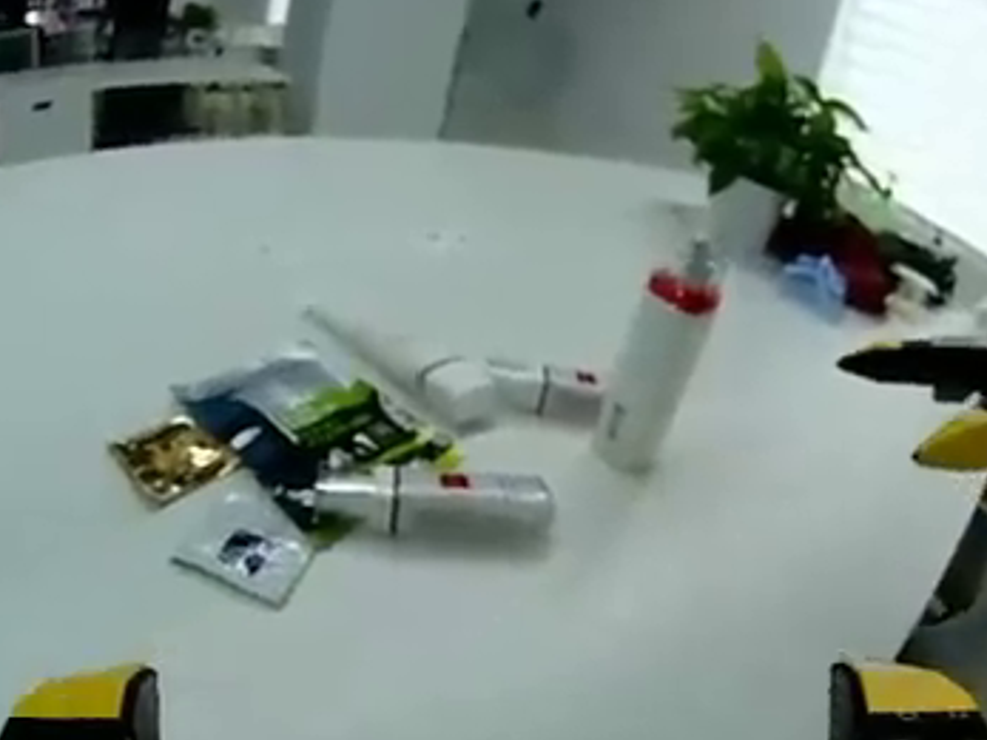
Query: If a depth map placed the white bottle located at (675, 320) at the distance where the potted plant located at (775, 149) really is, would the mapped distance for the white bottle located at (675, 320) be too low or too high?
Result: too high
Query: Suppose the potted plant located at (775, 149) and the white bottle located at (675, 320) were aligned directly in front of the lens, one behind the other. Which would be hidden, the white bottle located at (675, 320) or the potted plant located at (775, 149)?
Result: the potted plant
